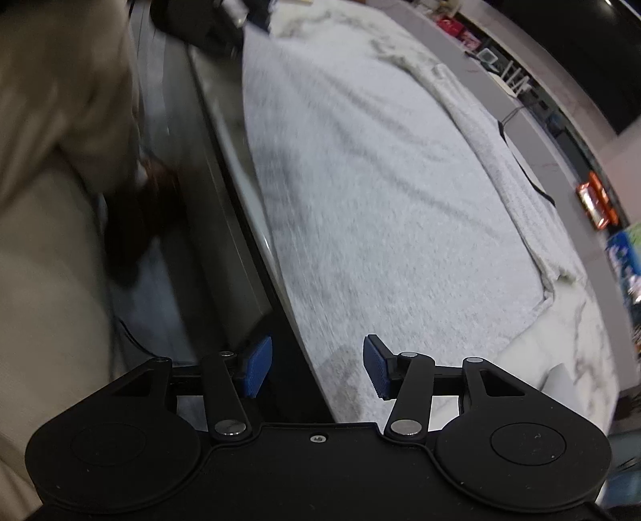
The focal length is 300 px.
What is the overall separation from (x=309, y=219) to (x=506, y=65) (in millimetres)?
1919

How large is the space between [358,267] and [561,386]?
28.6cm

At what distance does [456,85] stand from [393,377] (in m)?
0.621

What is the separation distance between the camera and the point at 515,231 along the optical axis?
1.018 ft

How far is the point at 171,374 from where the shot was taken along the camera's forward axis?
0.256 ft

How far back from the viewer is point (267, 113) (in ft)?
0.715

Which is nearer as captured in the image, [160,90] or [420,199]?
[420,199]

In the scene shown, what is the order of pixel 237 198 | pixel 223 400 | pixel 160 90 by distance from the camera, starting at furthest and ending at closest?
pixel 160 90 → pixel 237 198 → pixel 223 400

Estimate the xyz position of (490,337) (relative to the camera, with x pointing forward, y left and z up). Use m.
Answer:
(0.220, -0.144, -0.056)

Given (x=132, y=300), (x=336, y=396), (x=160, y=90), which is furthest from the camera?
(x=160, y=90)

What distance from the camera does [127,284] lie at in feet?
1.598

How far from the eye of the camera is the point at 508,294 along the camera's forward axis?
25.5 centimetres

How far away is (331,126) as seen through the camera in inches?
9.54

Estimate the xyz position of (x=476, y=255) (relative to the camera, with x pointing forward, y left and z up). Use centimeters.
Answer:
(25.3, -14.7, 1.4)

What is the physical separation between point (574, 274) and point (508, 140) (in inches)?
11.69

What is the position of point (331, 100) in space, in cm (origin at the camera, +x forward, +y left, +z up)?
(25.8, -1.2, 16.5)

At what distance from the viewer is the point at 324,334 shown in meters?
0.169

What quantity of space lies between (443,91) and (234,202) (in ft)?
1.246

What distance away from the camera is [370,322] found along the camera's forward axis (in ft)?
0.599

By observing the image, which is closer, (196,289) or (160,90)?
(196,289)

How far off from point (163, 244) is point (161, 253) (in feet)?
0.068

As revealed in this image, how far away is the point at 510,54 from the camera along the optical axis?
1.153 metres
